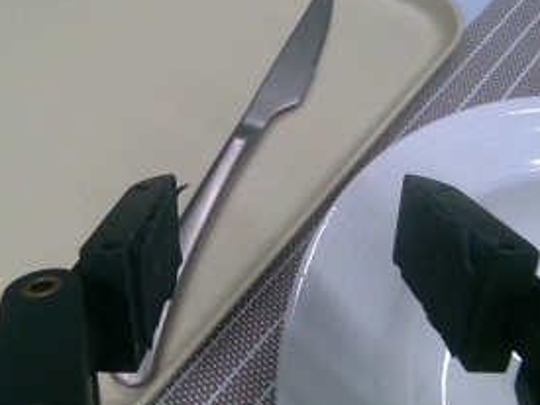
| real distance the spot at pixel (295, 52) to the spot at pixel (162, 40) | 2.8 inches |
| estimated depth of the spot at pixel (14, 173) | 7.4 inches |
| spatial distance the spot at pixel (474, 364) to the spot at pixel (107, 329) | 2.6 inches |
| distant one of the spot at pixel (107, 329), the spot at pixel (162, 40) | The spot at pixel (162, 40) |
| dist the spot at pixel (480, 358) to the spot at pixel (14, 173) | 7.6 inches |
